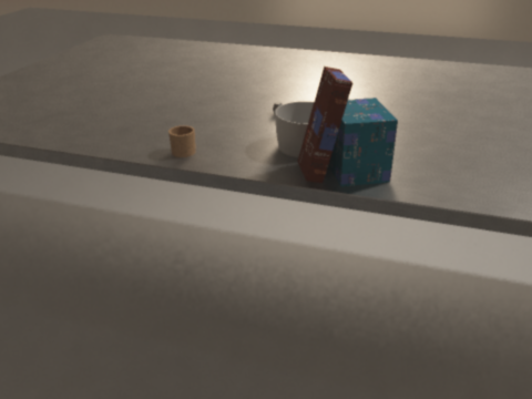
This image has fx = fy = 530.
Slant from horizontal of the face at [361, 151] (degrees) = 90
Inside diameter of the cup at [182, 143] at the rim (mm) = 42
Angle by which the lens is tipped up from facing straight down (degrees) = 59
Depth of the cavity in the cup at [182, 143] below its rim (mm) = 42
